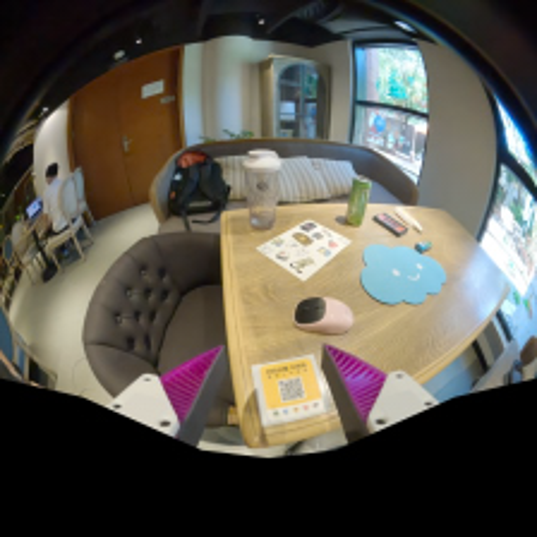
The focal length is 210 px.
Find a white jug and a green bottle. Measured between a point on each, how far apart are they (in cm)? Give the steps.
White jug: pixel (262, 176), depth ≈ 46.4 cm
Green bottle: pixel (360, 200), depth ≈ 55.0 cm
Difference in the image plane ≈ 28.4 cm
Depth difference = 55.0 - 46.4 = 8.6 cm
Total distance = sqrt(difference in the image plane^2 + depth difference^2) = sqrt(28.4^2 + 8.6^2) = 29.7 cm
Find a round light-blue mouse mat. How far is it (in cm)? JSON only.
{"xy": [406, 274], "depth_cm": 44.7}
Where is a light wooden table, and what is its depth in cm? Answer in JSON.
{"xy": [269, 300], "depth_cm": 39.9}
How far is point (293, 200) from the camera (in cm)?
123.8
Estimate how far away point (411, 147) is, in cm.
139.1
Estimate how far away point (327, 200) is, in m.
1.284
